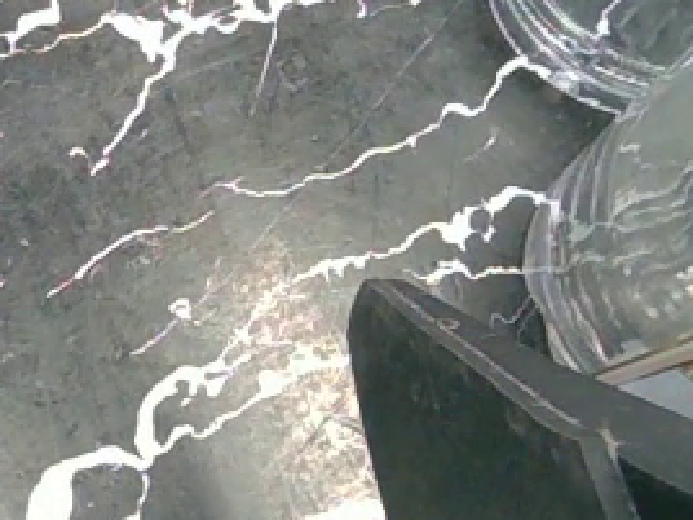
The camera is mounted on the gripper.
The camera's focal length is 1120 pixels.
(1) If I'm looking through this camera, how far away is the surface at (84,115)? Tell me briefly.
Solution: The camera is 333 mm from the surface at (84,115).
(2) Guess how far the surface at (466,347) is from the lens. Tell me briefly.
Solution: I'd say 119 mm.
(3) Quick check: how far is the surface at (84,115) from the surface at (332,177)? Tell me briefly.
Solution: Roughly 76 mm.
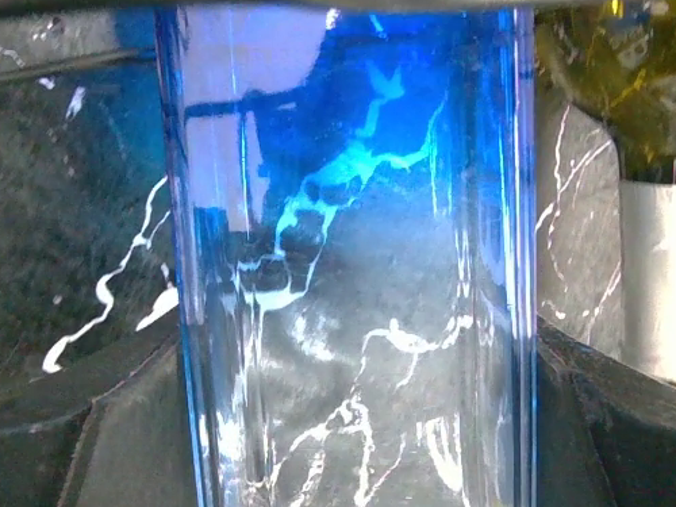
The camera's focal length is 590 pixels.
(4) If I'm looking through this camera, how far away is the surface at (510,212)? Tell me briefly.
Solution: The camera is 92 mm from the surface at (510,212).
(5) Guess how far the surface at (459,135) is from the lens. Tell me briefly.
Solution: I'd say 90 mm.
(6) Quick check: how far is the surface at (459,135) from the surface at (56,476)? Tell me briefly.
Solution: Roughly 69 mm.
